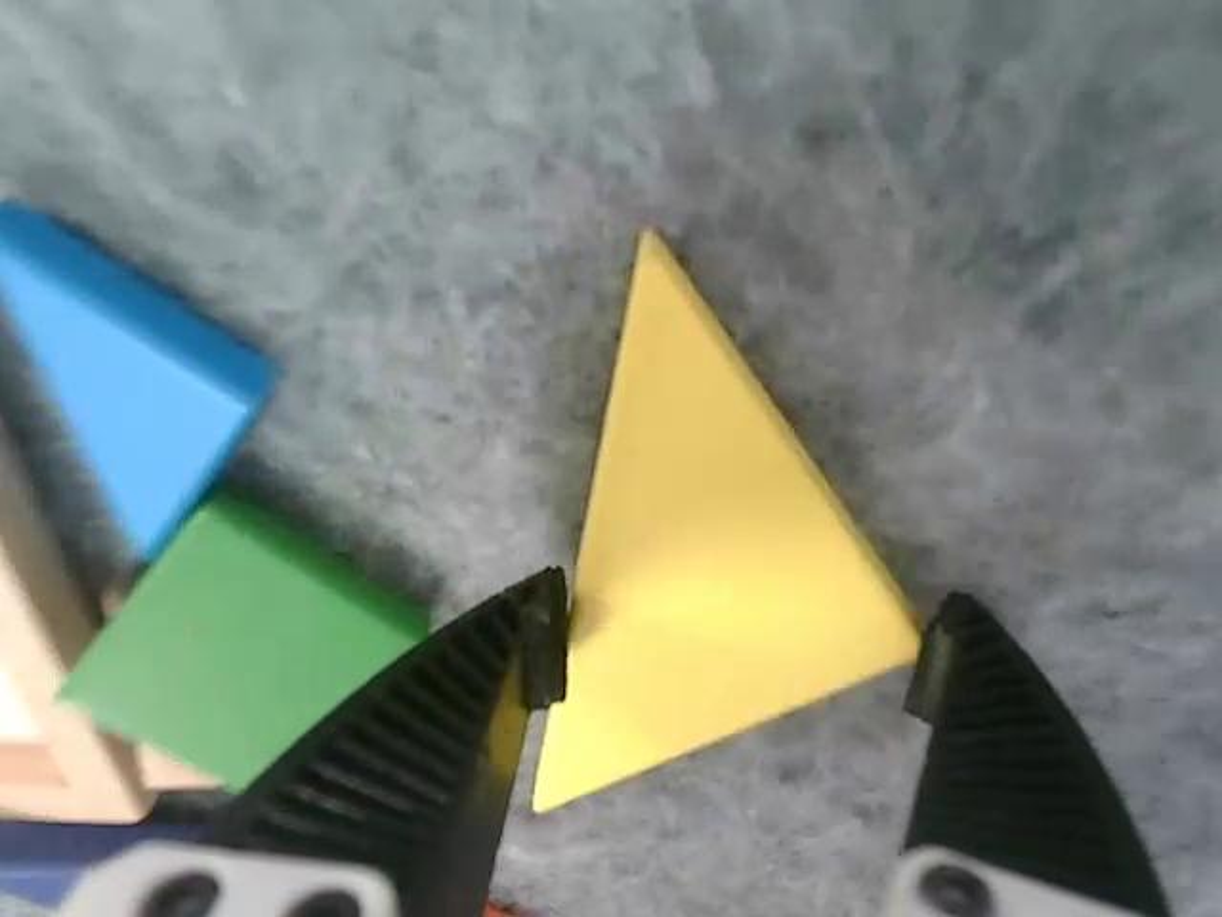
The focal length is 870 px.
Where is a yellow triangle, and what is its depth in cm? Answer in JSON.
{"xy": [736, 600], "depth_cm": 11.6}
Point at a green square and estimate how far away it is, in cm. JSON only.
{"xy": [252, 629], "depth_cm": 11.9}
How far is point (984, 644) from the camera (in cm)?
10.5
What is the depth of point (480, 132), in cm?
9.0
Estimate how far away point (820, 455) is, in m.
0.11
